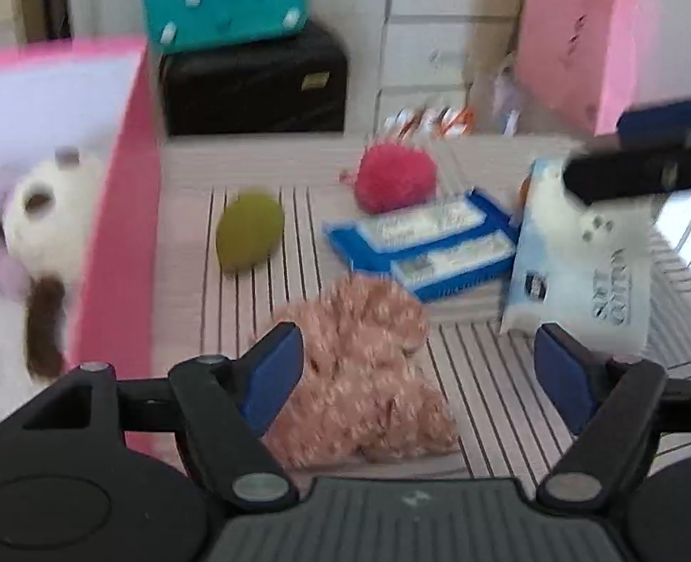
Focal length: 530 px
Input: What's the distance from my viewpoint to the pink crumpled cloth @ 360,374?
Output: 239 mm
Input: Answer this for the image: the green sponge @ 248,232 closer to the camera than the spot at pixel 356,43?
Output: yes
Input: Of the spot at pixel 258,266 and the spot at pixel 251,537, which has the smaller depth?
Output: the spot at pixel 251,537
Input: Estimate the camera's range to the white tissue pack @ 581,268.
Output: 309 mm
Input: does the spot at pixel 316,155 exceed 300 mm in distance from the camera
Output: yes
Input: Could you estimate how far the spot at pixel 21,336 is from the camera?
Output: 274 mm
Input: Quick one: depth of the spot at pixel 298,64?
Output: 910 mm
